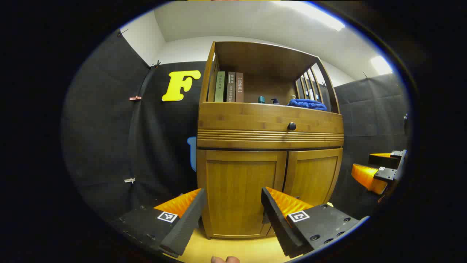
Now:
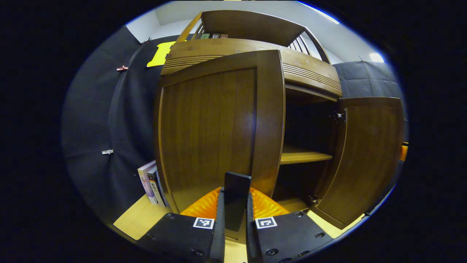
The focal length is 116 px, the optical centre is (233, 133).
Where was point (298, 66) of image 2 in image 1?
[310, 131]
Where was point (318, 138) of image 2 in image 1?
hidden
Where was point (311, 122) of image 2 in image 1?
hidden
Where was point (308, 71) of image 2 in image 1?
[317, 133]
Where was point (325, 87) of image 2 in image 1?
[330, 143]
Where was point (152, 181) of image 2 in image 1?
hidden
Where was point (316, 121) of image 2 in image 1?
hidden
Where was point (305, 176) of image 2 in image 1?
hidden
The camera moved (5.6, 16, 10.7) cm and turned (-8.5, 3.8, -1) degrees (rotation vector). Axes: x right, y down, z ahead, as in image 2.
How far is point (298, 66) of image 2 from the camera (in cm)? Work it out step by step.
In image 1: (310, 131)
Lens distortion: too large to triangulate
Depth ≈ 23.9 cm
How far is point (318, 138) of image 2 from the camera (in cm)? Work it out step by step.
In image 1: hidden, so can't triangulate
Depth ≈ 38.9 cm
